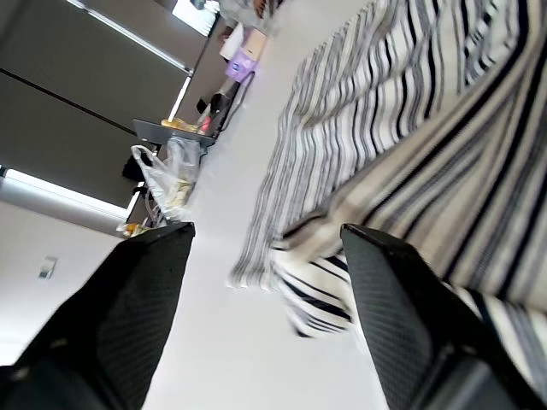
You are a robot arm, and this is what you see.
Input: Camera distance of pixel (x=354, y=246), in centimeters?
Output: 8.9 centimeters
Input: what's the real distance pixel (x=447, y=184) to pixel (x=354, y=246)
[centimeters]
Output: 7.4 centimeters
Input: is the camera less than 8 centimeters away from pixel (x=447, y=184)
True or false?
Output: false
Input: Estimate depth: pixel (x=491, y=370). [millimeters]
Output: 44 millimeters
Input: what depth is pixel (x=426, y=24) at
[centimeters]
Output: 18.3 centimeters
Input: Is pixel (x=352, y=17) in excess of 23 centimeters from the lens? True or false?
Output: true
